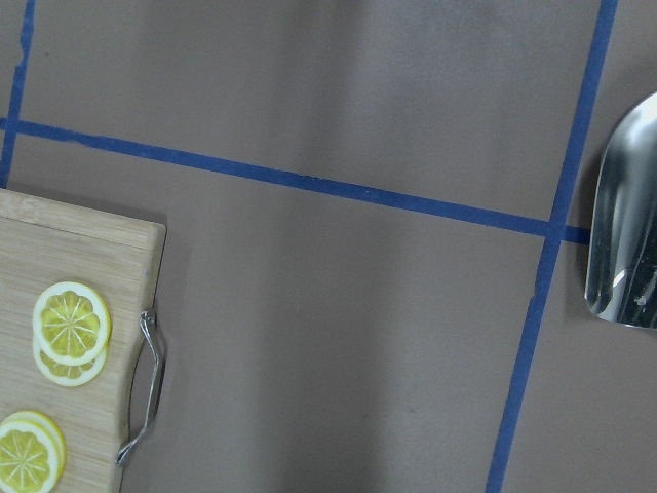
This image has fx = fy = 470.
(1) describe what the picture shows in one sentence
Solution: A gray work surface with blue lines seen from above, with a light wooden board with a metal handle and lemon slices on the left and a curved shiny metal piece partly in view on the right.
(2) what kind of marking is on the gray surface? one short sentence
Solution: It has straight blue lines that cross each other like a grid.
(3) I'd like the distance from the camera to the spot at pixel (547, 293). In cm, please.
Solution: 31
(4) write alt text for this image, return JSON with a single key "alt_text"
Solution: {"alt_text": "Overhead view of a gray surface marked with blue lines, with a wooden board holding lemon slices at the left and a shiny metal object at the right edge"}
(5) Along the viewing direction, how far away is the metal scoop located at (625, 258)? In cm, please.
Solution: 28
